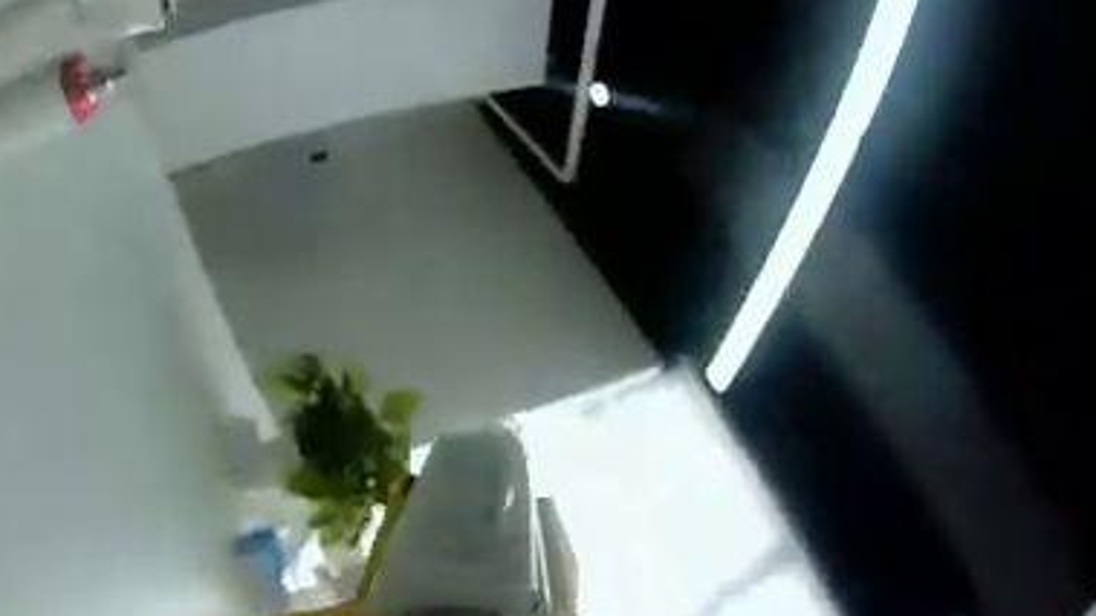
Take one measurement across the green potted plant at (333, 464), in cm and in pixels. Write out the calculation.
Physical size ≈ 35.0 cm
Edges: (323, 541), (346, 369)
Size in pixels = sqrt((346 - 323)^2 + (541 - 369)^2) = 174 px
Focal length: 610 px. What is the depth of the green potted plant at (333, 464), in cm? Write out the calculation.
Distance from the camera = focal length * physical size / size in pixels = 610 * 35.0 / 174 = 122.7 cm
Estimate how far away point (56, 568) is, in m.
0.327
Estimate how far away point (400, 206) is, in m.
3.406
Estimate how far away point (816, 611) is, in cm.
225.9
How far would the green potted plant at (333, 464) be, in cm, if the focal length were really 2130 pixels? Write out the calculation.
Distance from the camera = focal length * physical size / size in pixels = 2130 * 35.0 / 174 = 428.4 cm
